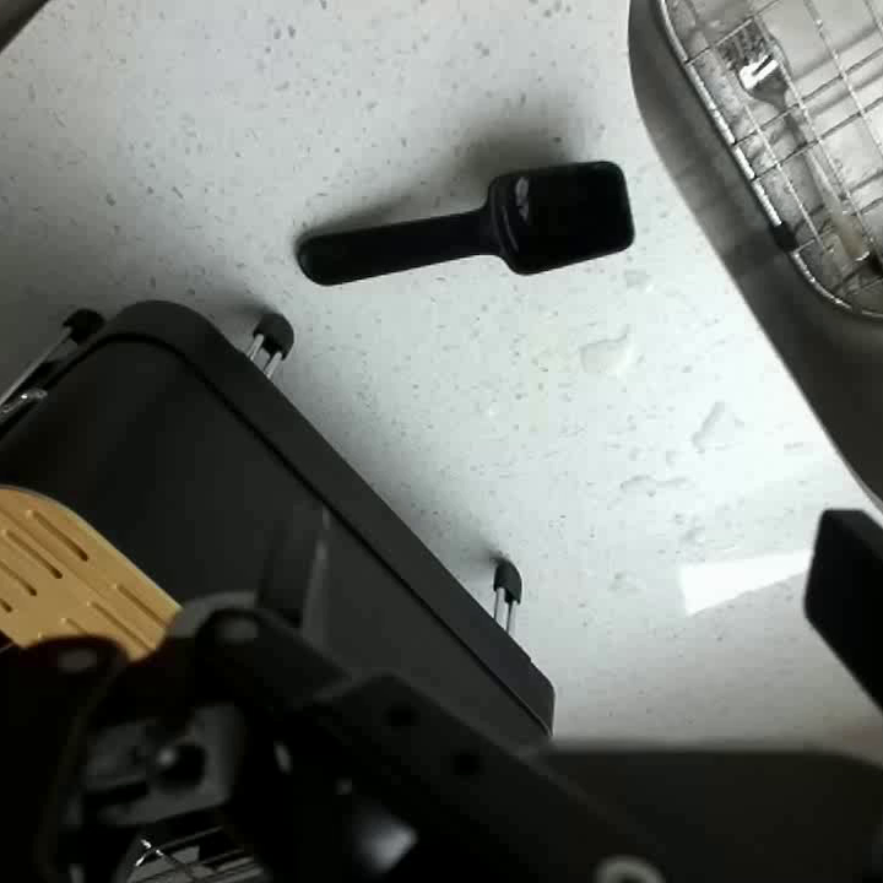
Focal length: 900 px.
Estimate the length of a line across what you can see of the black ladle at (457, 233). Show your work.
True size: about 14.8 cm
Endpoints: (298, 260), (628, 205)
Size in the image = sqrt((628 - 298)^2 + (260 - 205)^2) = 335 px
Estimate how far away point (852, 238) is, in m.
0.606
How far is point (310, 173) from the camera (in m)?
0.394
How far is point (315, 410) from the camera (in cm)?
46.5
